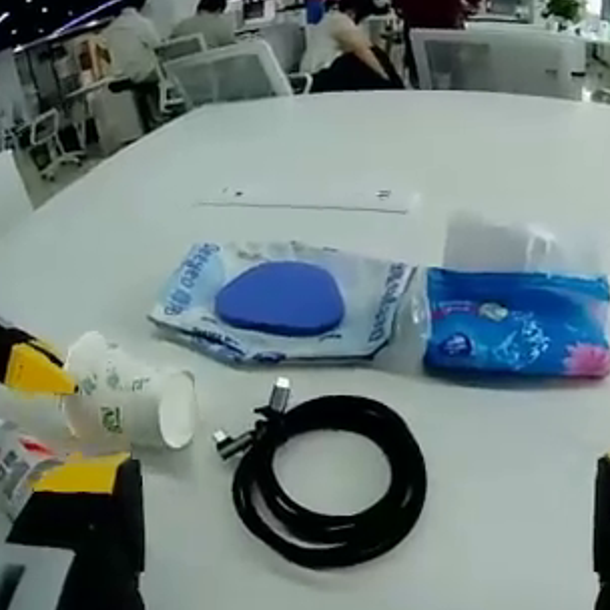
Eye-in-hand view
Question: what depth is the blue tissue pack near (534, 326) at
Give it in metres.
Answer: 0.277 metres

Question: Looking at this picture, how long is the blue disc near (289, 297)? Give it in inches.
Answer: 4.4 inches

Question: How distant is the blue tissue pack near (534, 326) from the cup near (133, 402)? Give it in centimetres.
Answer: 27.0 centimetres

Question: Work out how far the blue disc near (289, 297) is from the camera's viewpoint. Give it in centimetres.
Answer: 35.1 centimetres

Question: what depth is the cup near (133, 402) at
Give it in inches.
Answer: 9.0 inches

